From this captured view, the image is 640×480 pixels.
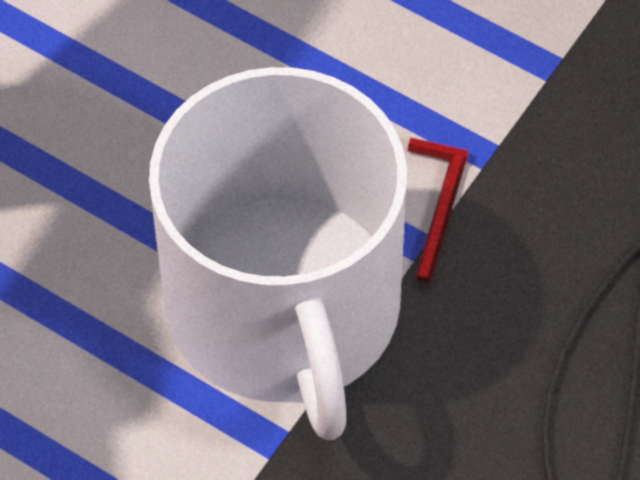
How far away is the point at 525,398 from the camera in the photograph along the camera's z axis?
0.886 meters

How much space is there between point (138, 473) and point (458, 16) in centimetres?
23.6

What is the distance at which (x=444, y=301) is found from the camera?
0.908 metres

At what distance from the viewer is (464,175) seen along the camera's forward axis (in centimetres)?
93.5

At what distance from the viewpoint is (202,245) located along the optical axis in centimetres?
91.5

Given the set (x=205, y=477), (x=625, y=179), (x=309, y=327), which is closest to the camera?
(x=309, y=327)

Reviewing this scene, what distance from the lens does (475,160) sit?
0.939m

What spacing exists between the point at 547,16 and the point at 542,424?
185 millimetres

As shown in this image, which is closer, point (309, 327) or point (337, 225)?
point (309, 327)

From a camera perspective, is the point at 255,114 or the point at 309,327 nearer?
the point at 309,327

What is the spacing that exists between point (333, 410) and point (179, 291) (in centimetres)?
7.4

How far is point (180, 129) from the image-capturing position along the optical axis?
850mm

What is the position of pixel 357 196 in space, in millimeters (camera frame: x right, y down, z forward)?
(14, -16, 903)

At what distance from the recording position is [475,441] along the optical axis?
2.879ft

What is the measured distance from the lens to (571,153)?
941 mm

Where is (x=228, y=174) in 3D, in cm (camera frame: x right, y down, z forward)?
(-3.4, -2.4, 90.1)

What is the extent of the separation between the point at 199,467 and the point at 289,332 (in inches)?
2.67
